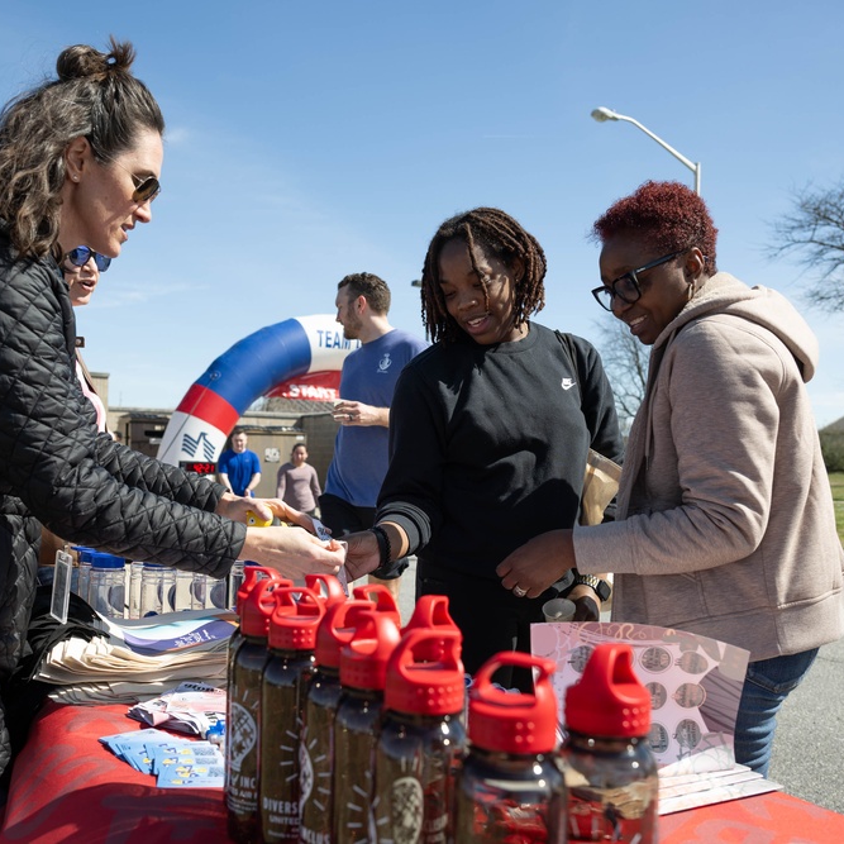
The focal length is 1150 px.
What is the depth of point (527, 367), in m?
2.212
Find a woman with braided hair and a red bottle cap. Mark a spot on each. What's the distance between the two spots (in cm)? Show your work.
Woman with braided hair: pixel (489, 435), depth ≈ 212.9 cm
Red bottle cap: pixel (513, 709), depth ≈ 103.3 cm
Difference across the image ≈ 27.3 cm
Depth difference = 212.9 − 103.3 = 109.6 cm
Distance = √(difference across the image² + depth difference²) = √(27.3² + 109.6²) = 112.9 cm
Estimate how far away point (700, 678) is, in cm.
140.3
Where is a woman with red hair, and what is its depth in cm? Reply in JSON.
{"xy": [711, 466], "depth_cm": 166.5}
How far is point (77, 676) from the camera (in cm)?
179.1
